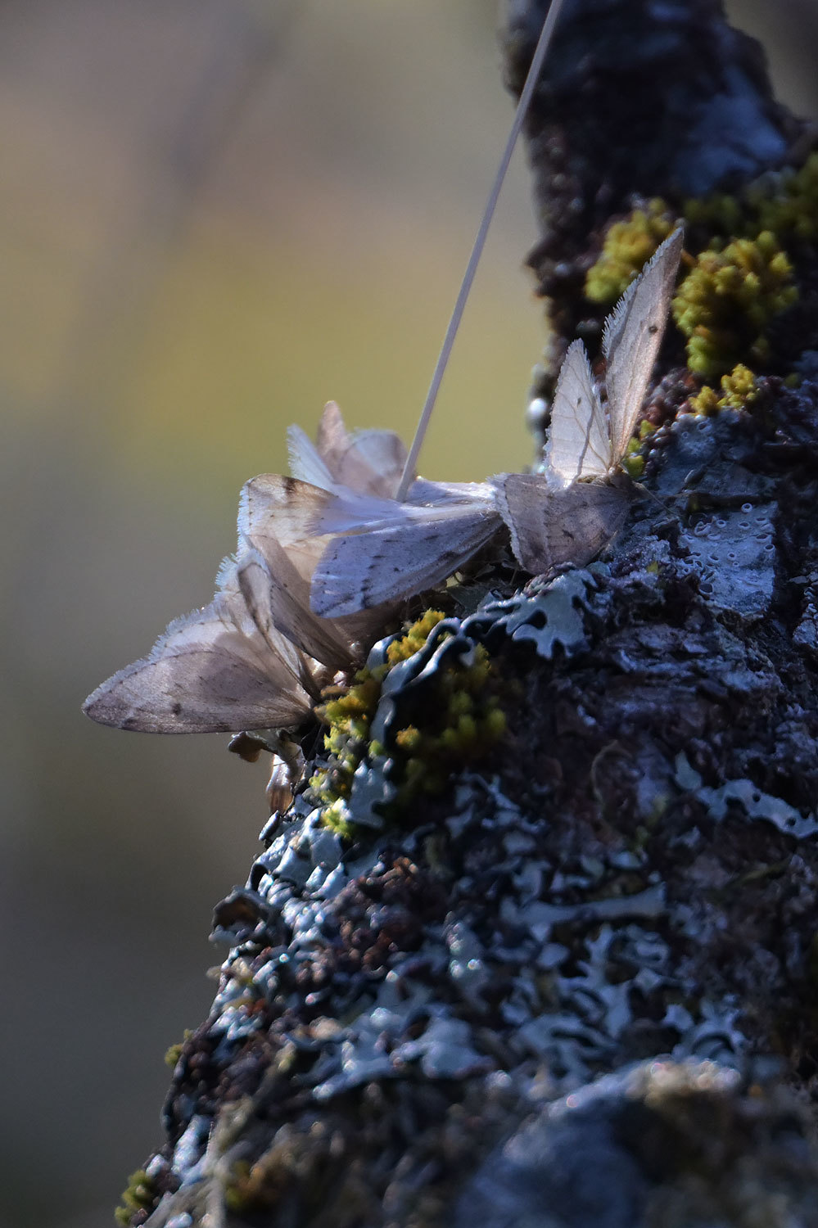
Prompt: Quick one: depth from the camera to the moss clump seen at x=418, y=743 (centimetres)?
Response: Around 7.2cm.

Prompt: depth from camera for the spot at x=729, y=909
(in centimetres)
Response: Around 6.9cm.

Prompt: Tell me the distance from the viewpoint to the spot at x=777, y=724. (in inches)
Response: Around 2.9in.

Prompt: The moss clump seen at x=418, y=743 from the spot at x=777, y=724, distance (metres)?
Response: Around 0.022m.

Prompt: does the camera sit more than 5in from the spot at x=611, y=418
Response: No.

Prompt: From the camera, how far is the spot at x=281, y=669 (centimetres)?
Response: Around 8.4cm.

